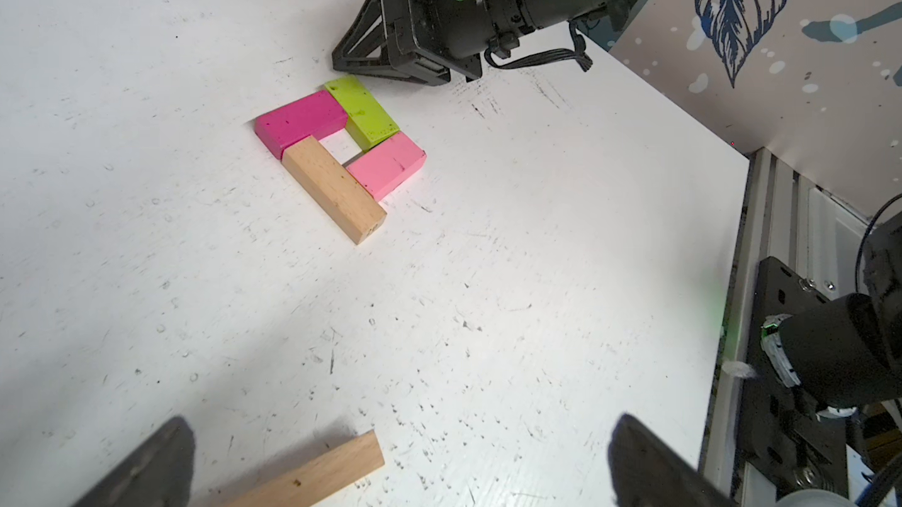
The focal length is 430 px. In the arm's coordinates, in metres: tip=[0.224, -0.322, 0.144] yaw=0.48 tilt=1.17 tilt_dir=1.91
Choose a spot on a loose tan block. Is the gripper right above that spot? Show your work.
Loose tan block: pixel (290, 492)
Spot straight below the gripper: (317, 491)
Gap right in the image ~ -0.012 m
Gap up in the image ~ -0.001 m
Image right, in the arm's axes = (cos(yaw), sin(yaw)) = (cos(0.48), sin(0.48)) = (0.887, 0.462)
Image up, in the arm's axes = (-sin(yaw), cos(yaw)) = (-0.462, 0.887)
Move = gap right * image right + gap up * image up = -0.012 * (0.887, 0.462) + (-0.001) * (-0.462, 0.887) = (-0.010, -0.006) m
Target = tip + move = (0.224, -0.322) + (-0.010, -0.006) = (0.214, -0.328) m
Length of the move = sqrt((-0.010)**2 + (-0.006)**2) = 0.012 m
Lined up (within 0.02 m)? 0.012 < 0.02, so yes
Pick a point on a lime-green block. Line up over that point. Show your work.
Lime-green block: pixel (362, 113)
Spot straight below the gripper: (317, 491)
Gap right in the image ~ 0.008 m
Gap up in the image ~ 0.225 m
Image right, in the arm's axes = (cos(yaw), sin(yaw)) = (cos(0.48), sin(0.48)) = (0.887, 0.462)
Image up, in the arm's axes = (-sin(yaw), cos(yaw)) = (-0.462, 0.887)
Move = gap right * image right + gap up * image up = 0.008 * (0.887, 0.462) + 0.225 * (-0.462, 0.887) = (-0.097, 0.203) m
Target = tip + move = (0.224, -0.322) + (-0.097, 0.203) = (0.127, -0.119) m
Length of the move = sqrt((-0.097)**2 + 0.203**2) = 0.225 m
Lined up already (within 0.02 m)? 0.225 >= 0.02, so no
